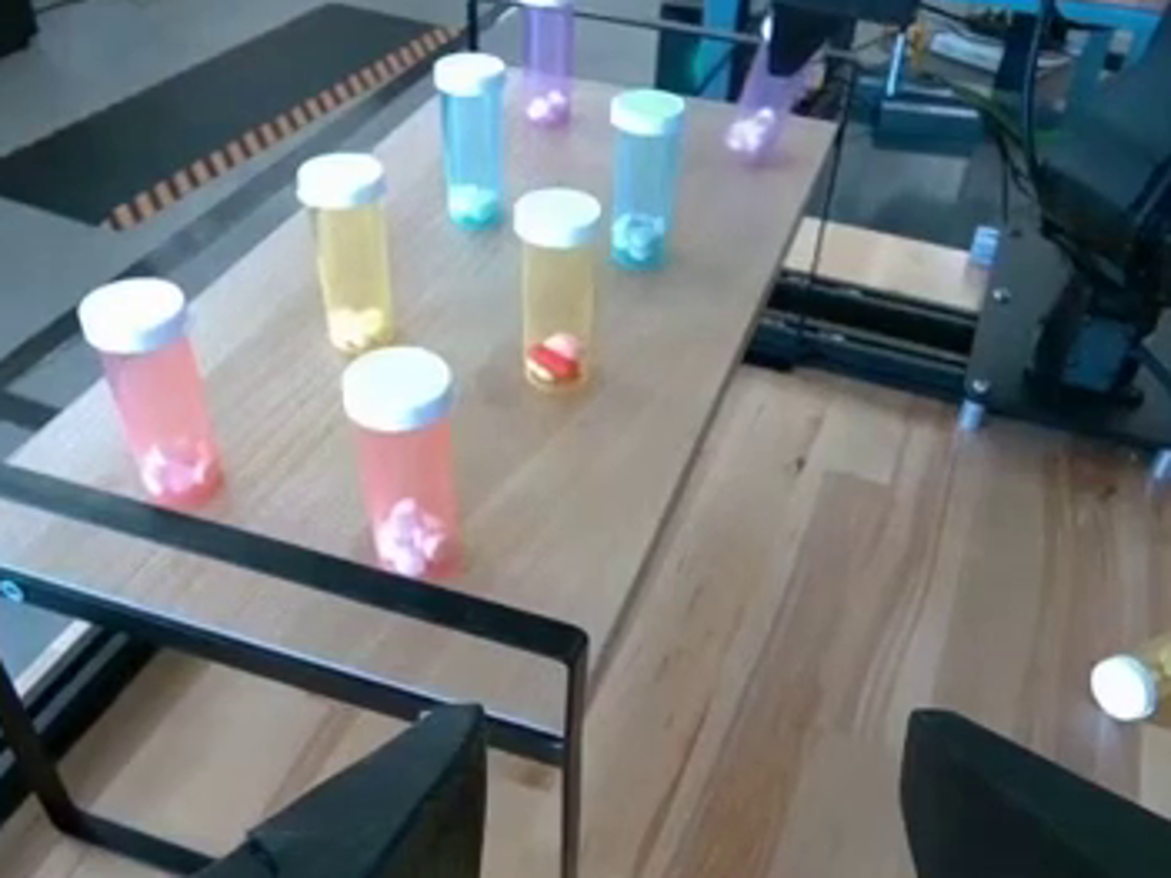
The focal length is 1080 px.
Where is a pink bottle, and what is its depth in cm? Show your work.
Location: (131, 315)
Endpoints: (119, 405), (198, 379)
Apparent span = sqrt((198 - 119)^2 + (405 - 379)^2) = 83 px
Physical span: about 2.2 cm
Distance = focal length * physical span / apparent span = 1080 * 2.2 / 83 = 28.6 cm
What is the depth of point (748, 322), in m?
0.40
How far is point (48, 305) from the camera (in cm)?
212.2
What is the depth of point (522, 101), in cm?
53.6
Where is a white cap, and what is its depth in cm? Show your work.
Location: (398, 378)
Endpoints: (345, 390), (452, 390)
Apparent span = 452 - 345 = 107 px
Physical span: about 2.6 cm
Distance = focal length * physical span / apparent span = 1080 * 2.6 / 107 = 26.2 cm
